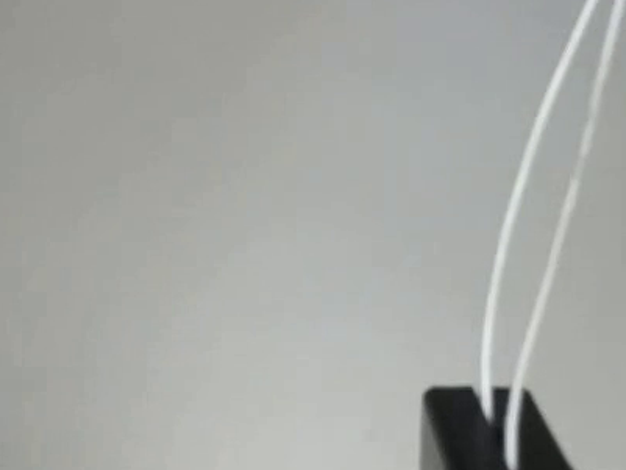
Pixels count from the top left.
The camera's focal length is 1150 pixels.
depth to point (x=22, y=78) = 0.47 m.
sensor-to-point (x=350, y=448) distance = 0.44 m.
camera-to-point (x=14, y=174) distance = 0.46 m.
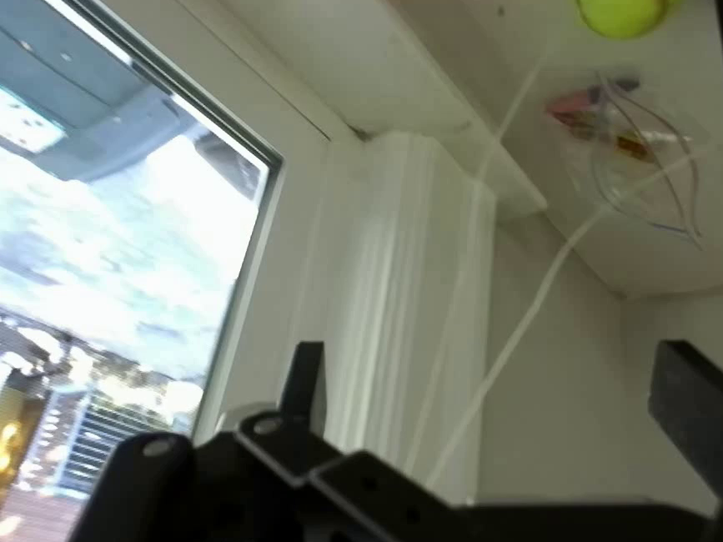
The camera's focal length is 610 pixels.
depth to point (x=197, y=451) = 0.11 m.
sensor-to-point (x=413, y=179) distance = 0.43 m.
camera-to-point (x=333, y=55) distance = 0.40 m.
